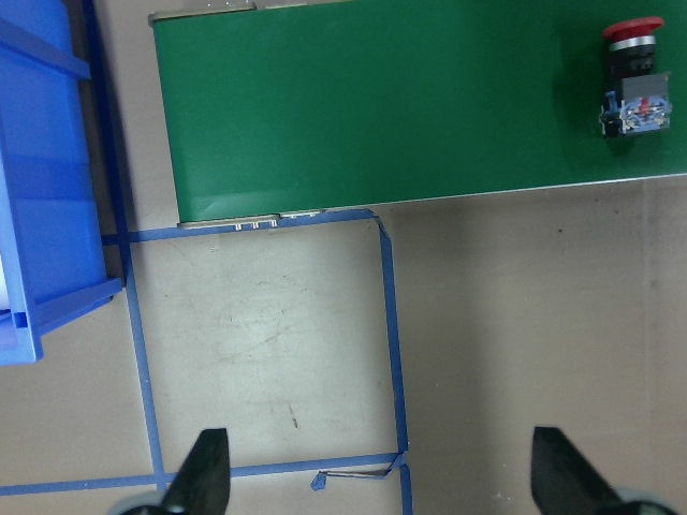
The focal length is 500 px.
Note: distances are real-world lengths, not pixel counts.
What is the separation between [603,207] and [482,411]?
0.725 ft

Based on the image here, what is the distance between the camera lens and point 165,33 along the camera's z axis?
1.209ft

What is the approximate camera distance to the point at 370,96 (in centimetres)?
37.7

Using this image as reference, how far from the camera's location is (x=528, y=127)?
38.0 cm

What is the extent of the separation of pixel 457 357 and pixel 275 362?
0.568ft

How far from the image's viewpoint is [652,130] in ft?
1.187

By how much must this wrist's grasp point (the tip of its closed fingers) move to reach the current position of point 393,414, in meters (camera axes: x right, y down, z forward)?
(0.033, 0.092, 0.319)

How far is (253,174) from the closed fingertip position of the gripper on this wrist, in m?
0.269

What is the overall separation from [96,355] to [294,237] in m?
0.220

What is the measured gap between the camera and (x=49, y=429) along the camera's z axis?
18.90 inches

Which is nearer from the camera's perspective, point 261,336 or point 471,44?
point 471,44

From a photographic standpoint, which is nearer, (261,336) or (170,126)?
(170,126)

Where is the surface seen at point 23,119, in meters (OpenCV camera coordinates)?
(-0.229, -0.099, 0.352)

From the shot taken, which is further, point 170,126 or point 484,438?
point 484,438

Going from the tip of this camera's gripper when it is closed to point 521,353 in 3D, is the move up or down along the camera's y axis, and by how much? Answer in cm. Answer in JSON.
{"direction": "down", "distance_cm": 3.2}

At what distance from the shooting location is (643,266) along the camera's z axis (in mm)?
461

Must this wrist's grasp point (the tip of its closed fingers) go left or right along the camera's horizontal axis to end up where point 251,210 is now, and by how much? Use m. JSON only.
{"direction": "left", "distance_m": 0.086}

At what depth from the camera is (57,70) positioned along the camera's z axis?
397 mm

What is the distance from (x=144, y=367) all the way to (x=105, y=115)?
23.4cm

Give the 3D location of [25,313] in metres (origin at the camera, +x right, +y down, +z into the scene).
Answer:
(-0.210, 0.036, 0.325)

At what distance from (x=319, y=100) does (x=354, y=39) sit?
0.052 m

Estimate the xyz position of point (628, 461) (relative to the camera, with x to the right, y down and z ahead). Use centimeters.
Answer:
(27.6, 19.8, 48.6)

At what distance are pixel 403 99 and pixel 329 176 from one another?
3.18 inches

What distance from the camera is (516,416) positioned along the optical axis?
0.479 m

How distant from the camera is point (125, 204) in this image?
453 millimetres
